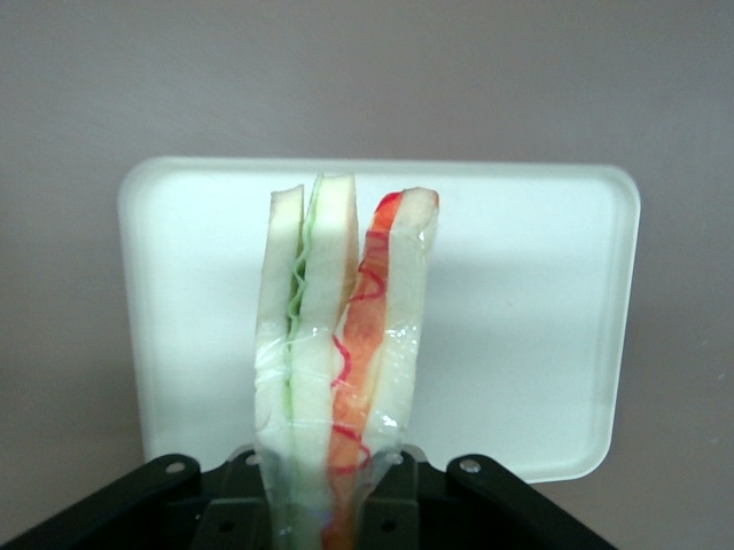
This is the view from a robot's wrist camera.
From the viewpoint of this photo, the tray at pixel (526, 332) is 36.1 cm away.
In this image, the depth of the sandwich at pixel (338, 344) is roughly 10.7 cm.
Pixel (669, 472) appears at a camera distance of 40.9 cm.
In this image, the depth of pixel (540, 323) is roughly 36.2 cm.
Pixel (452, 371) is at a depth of 35.7 cm.
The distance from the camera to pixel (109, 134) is 29.0 cm.
